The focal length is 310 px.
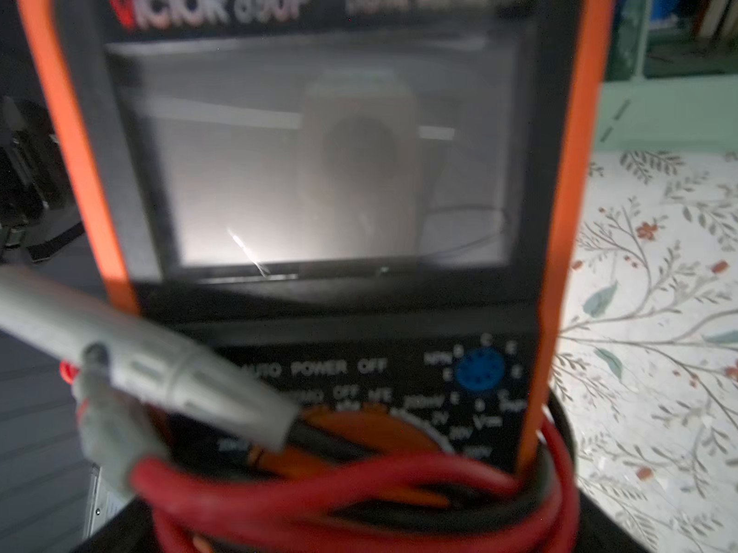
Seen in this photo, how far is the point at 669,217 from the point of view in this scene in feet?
0.80

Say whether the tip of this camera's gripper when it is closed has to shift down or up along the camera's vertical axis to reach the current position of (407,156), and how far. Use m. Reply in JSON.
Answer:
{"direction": "up", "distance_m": 0.070}

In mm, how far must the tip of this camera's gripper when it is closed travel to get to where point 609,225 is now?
272

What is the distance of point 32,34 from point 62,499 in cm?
73.4

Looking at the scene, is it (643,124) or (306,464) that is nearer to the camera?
(306,464)

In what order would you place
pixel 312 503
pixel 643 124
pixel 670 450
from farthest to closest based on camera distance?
1. pixel 670 450
2. pixel 643 124
3. pixel 312 503

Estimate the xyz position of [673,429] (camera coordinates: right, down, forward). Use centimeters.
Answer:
(23.1, 10.8, 24.0)

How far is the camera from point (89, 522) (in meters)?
0.53

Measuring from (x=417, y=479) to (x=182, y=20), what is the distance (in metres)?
0.08

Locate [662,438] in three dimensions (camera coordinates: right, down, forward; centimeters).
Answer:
(22.5, 11.5, 24.2)

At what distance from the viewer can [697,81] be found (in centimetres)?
17.7

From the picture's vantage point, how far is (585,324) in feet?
0.86

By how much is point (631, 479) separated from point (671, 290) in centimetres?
14.1

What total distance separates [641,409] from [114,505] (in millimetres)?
727

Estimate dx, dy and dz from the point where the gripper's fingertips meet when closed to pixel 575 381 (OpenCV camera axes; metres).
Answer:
(0.175, 0.033, 0.169)

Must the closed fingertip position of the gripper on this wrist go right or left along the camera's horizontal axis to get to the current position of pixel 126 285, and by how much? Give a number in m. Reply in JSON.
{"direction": "left", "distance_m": 0.047}

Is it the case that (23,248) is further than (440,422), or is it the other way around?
(23,248)

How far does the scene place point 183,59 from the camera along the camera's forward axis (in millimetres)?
50

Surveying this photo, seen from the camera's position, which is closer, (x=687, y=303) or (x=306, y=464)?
(x=306, y=464)

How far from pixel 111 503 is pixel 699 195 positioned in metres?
0.83

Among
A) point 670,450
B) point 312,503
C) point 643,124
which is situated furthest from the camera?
point 670,450

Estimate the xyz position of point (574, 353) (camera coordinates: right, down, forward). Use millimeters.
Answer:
(174, 61, 267)

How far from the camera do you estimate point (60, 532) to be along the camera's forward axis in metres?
0.51

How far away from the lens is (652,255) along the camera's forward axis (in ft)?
0.81

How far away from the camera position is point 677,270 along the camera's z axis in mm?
241

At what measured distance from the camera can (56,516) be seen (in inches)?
19.72

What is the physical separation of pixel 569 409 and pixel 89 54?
0.34 metres
